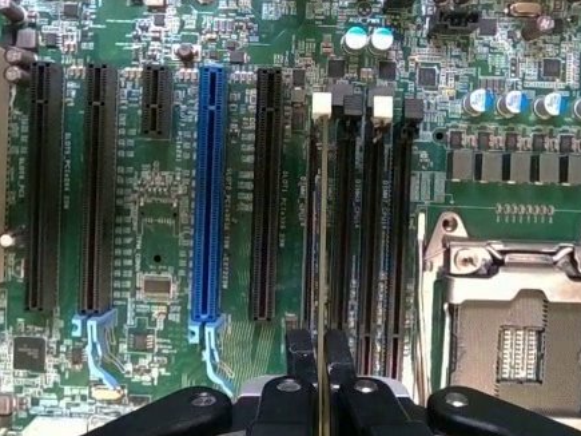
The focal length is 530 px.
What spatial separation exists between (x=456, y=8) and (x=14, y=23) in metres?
0.161

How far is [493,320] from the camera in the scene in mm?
195

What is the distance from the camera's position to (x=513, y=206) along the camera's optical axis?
195 mm

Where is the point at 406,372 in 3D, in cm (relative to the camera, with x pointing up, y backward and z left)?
(-5.6, -19.5, -4.2)

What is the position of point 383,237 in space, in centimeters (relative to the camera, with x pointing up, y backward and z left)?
(-0.7, -19.3, -3.4)

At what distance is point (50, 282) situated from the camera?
191 millimetres

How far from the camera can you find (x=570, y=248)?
193 millimetres

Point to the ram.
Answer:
(325, 246)

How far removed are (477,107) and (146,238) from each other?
128mm

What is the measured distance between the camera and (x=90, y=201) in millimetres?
187

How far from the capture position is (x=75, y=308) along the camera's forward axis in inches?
7.65

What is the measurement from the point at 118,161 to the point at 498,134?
0.141 m

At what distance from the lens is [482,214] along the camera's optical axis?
0.640ft

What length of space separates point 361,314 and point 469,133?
77 mm

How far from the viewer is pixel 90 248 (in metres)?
0.188
